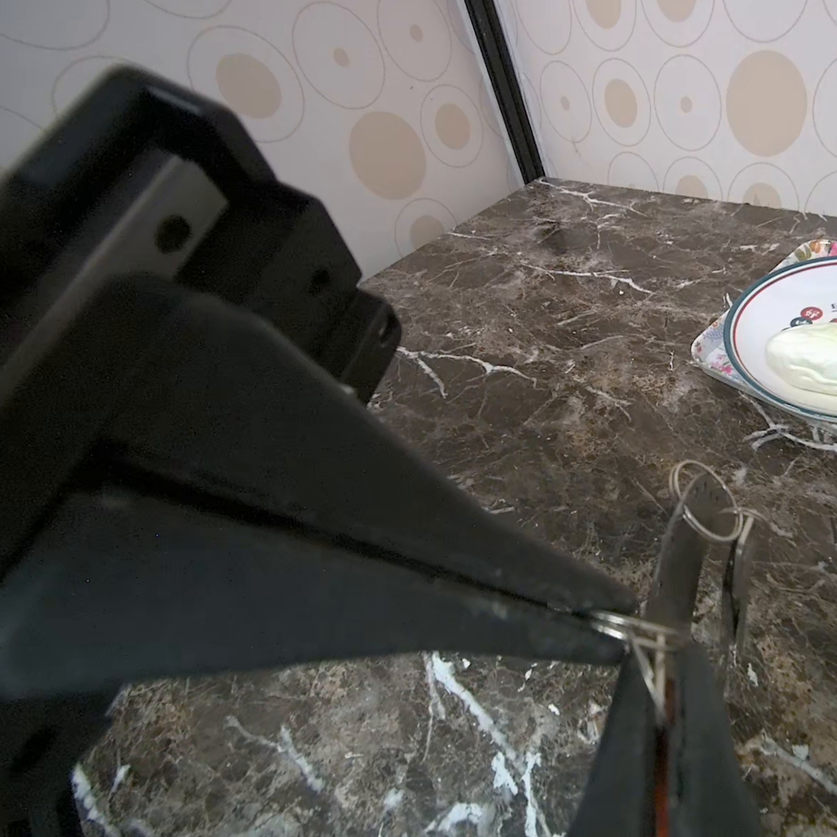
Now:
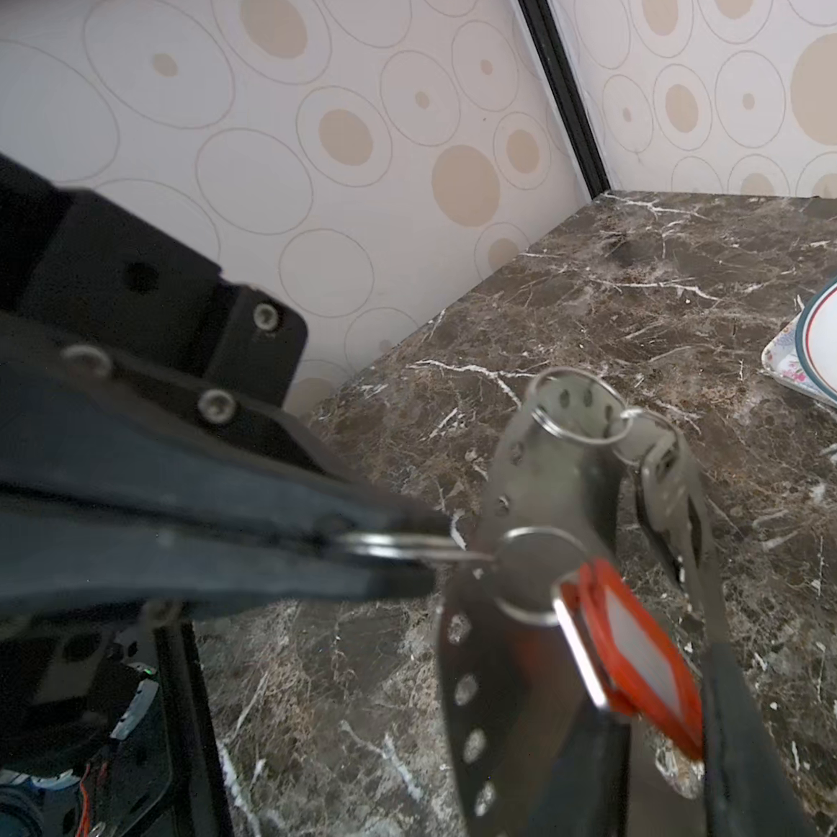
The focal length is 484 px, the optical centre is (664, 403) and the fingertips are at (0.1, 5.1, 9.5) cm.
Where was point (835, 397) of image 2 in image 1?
[759, 389]
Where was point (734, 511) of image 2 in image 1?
[661, 492]
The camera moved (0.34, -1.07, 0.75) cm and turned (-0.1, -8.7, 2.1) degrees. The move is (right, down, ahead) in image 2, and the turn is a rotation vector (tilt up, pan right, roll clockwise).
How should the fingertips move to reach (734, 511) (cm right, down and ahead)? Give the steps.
Same point in image 1: (661, 492)
Lens distortion: small, but non-square pixels can throw off triangulation
Estimated depth ≈ 31.9 cm
Right of the camera ≈ 4.6 cm
Down from the camera ≈ 6.6 cm
Offset = (right, down, depth) - fingertips = (4.6, 6.6, 31.9) - (0.1, 5.1, 9.5) = (4.5, 1.5, 22.4) cm
Between the fingers? no
